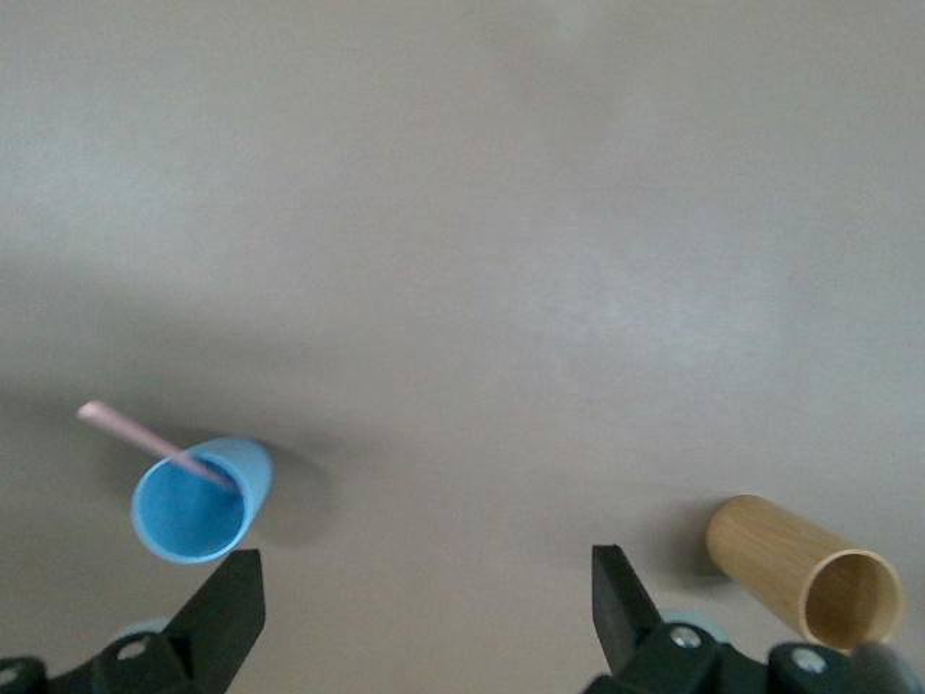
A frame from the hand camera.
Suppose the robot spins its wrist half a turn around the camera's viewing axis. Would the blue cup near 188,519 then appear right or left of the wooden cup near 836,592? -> right
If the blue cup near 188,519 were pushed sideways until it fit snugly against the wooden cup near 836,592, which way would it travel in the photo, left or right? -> right
